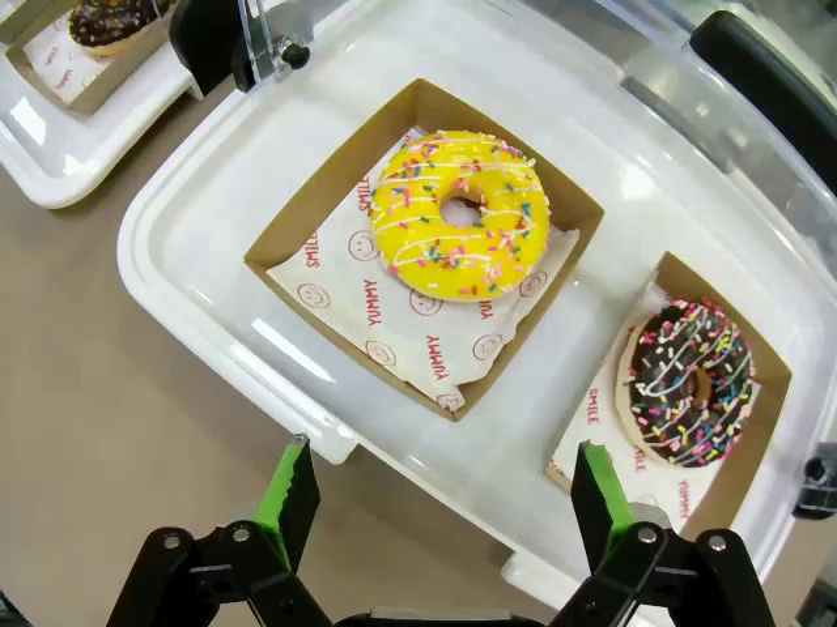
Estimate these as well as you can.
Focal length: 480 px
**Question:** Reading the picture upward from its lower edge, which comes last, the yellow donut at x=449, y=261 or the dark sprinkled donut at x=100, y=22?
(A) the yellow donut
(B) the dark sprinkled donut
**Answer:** (B)

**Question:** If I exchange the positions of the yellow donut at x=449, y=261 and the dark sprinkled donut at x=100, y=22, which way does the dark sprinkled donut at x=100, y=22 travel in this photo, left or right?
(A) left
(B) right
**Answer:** (B)

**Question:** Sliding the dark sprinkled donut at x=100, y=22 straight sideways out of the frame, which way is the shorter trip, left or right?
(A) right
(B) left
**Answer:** (B)

